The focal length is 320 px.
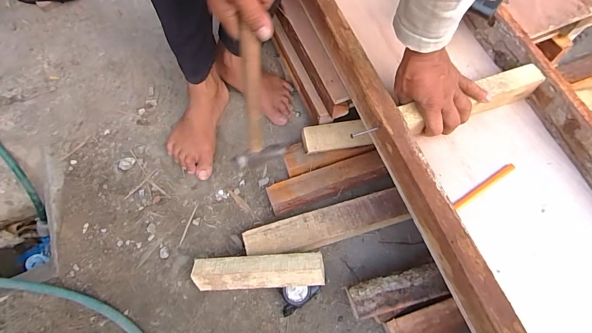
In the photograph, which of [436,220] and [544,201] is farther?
[544,201]

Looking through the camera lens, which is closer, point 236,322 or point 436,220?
point 436,220

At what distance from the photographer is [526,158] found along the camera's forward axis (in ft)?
1.709

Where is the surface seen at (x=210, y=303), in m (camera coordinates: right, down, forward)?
(-0.163, 0.260, 0.615)

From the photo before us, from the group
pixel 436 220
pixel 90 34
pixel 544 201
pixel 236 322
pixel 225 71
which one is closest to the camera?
pixel 436 220

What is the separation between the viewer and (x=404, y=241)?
656 millimetres

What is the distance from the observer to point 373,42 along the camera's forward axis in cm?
63.1

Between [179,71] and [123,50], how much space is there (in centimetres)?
15.8

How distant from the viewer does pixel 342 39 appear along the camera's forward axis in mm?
551

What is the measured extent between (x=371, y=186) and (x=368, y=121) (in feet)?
0.638

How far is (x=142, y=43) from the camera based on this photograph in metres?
0.836

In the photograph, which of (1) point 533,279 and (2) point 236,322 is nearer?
(1) point 533,279

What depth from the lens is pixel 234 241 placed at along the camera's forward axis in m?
0.658

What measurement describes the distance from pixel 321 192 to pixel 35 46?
2.636 ft

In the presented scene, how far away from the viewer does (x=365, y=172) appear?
67.2cm

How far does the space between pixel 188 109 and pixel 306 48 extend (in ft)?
0.902

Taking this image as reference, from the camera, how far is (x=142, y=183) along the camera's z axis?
0.694 metres

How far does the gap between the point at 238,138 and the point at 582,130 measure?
62.1 centimetres

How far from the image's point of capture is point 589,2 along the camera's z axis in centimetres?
66.7

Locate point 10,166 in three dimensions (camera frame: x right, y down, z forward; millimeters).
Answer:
(-632, 1, 722)

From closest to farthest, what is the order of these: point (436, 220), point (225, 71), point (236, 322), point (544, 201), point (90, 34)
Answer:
point (436, 220)
point (544, 201)
point (236, 322)
point (225, 71)
point (90, 34)

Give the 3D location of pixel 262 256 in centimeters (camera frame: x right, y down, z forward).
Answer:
(-5.9, 16.1, 57.9)

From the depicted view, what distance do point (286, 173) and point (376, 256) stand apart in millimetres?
257
